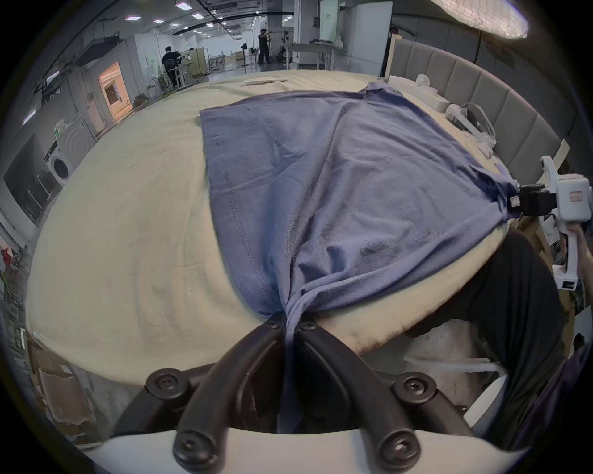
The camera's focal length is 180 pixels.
Input: Is the spot at pixel (188, 337) nearer to the camera than the spot at pixel (202, 205), or the other way round?
Output: spot at pixel (188, 337)
Input: What's the as-the-crow-flies distance from the spot at pixel (281, 232) to the spot at pixel (298, 351) (centimetres)?
Output: 8
Input: Tell me the distance from the viewpoint to the spot at pixel (228, 194). (in centimetres)
Output: 16
Input: What is the depth value of the spot at pixel (185, 125) (centimetres)?
Output: 27
Input: How long would a straight line from the spot at pixel (443, 213) to the spot at pixel (185, 125) be (centimetres)?
Output: 47
Input: For the spot at pixel (298, 351) and the spot at pixel (281, 232), whose distance to the camera is larger?
Output: spot at pixel (281, 232)
